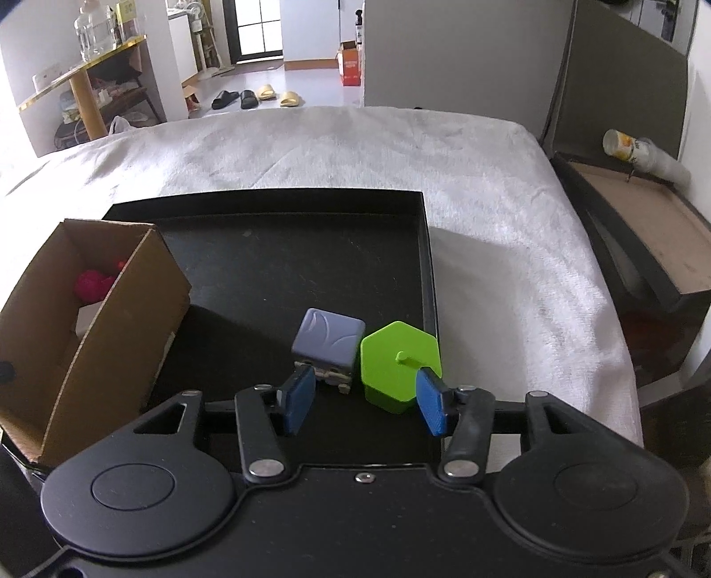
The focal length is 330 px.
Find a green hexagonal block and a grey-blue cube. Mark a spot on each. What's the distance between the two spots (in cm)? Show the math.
Green hexagonal block: pixel (393, 354), depth ≈ 22.2 cm
Grey-blue cube: pixel (327, 342), depth ≈ 23.2 cm
Difference in the image plane ≈ 4.7 cm
Depth difference = 23.2 - 22.2 = 1.0 cm
Straight-line distance = sqrt(difference in the image plane^2 + depth difference^2) = sqrt(4.7^2 + 1.0^2) = 4.8 cm
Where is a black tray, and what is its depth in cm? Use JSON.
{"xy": [260, 258], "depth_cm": 33.6}
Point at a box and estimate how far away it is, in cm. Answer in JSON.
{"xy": [349, 57], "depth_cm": 182.4}
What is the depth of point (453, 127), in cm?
53.9
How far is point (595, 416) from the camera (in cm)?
21.5
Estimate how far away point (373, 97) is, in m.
1.44
